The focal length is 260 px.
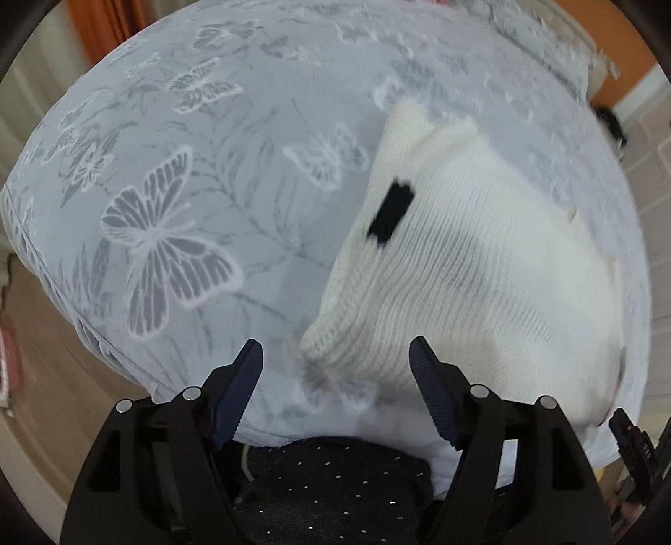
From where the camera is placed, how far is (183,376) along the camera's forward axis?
15.5cm

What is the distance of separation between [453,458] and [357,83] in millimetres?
415

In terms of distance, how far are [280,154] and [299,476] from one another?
260 millimetres

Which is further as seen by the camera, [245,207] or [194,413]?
[245,207]

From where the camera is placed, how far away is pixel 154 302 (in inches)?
6.37

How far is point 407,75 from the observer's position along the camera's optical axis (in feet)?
0.931

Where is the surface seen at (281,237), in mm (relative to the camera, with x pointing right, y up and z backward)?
(-40, 26, -190)

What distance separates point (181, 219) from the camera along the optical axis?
18.1 centimetres

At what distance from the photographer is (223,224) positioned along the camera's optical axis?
18.5 cm

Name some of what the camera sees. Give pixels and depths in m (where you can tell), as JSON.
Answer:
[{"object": "small cream knit garment", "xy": [474, 268]}, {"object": "grey butterfly bedspread", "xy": [168, 176], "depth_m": 0.188}]

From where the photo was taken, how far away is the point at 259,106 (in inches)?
8.72

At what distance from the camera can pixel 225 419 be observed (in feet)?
0.224

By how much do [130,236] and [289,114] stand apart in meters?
0.191

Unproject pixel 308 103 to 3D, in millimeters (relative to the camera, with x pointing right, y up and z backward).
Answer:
(-28, 180, -231)

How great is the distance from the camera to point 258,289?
0.583 feet

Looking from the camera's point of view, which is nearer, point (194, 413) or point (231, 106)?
point (194, 413)

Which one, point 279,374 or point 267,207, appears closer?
point 279,374

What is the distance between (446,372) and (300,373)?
113mm
